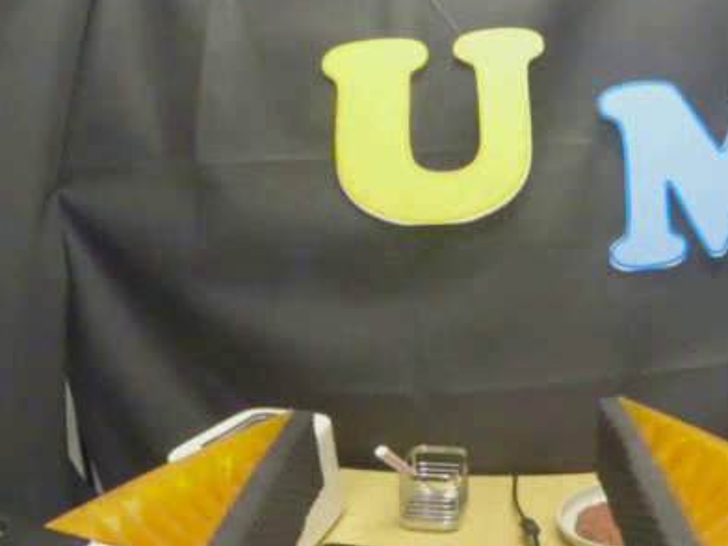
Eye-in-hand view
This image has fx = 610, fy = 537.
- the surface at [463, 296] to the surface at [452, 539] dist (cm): 40.4
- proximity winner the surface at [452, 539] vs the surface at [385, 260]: surface at [452, 539]
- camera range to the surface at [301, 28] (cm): 92.4
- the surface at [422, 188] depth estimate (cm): 88.5
